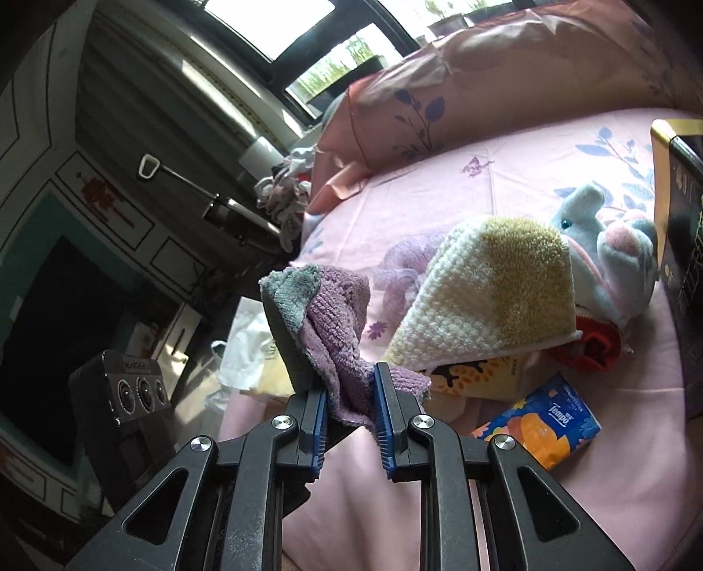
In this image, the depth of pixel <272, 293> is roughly 11.0 centimeters.
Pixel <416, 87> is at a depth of 39.7 centimeters.
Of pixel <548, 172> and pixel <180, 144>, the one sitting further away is pixel <180, 144>.
